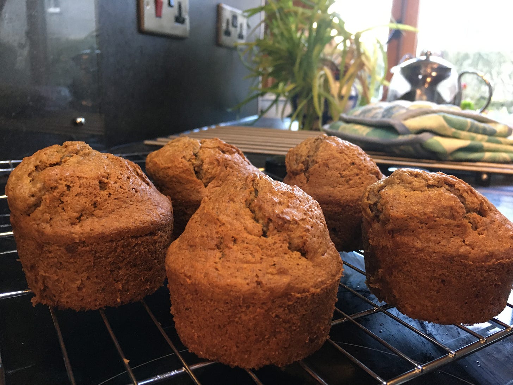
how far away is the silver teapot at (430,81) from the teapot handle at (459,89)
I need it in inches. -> Between the teapot handle at (459,89) and the silver teapot at (430,81), the distance is 2.7 in.
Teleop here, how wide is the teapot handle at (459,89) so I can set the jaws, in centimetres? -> Edge to edge, the teapot handle at (459,89) spans 7.0 cm.
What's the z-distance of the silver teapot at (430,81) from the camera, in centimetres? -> The silver teapot at (430,81) has a depth from the camera of 112.2 cm.
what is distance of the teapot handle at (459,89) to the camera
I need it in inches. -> The distance from the camera to the teapot handle at (459,89) is 45.0 in.
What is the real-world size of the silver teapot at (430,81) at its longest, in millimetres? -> Measured end to end, the silver teapot at (430,81) is approximately 197 mm.
